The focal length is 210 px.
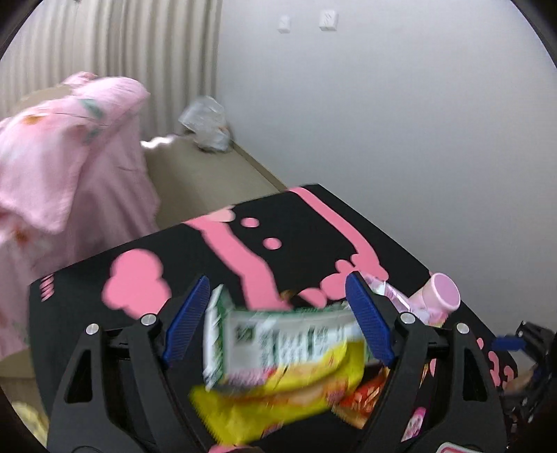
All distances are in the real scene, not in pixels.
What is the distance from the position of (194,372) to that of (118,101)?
430mm

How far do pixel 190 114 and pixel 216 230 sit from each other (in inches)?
59.41

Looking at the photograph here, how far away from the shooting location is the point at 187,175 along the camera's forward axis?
1.279 m

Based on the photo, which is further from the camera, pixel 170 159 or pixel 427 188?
pixel 170 159

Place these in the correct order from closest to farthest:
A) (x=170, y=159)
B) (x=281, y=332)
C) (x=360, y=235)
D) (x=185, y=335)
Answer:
(x=185, y=335), (x=281, y=332), (x=360, y=235), (x=170, y=159)

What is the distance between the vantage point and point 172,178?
1.233m

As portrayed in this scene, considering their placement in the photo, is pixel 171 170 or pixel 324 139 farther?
pixel 171 170

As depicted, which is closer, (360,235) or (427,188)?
(360,235)

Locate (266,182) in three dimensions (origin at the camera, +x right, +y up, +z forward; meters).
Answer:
(-0.058, 0.255, 1.323)

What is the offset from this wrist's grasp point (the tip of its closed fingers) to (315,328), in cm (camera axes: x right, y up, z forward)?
(2.9, -4.3, 1.3)

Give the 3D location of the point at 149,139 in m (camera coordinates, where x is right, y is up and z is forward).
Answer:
(-1.167, 0.766, 1.613)

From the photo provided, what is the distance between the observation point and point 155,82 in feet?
4.309

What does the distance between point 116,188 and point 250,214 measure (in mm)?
213

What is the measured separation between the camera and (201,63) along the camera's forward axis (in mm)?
1438

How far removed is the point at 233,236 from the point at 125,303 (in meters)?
0.152

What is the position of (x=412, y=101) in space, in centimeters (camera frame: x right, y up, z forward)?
(40.6, 36.1, 46.8)

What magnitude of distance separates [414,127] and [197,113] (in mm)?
1453

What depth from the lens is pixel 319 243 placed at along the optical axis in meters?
0.282

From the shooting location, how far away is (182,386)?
0.399ft

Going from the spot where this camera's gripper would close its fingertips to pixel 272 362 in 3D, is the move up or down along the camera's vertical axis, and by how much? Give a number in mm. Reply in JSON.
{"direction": "down", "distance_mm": 57}

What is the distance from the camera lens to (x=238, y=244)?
0.255 meters

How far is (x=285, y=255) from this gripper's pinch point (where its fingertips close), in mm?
125

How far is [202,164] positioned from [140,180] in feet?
3.453

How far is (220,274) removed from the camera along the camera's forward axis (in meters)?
0.217

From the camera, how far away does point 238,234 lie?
0.267 m

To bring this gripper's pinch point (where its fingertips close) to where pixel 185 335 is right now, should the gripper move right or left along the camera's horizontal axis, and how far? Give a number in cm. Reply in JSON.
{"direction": "left", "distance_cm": 3.7}

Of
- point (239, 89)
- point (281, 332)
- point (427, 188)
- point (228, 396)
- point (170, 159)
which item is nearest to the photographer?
point (228, 396)
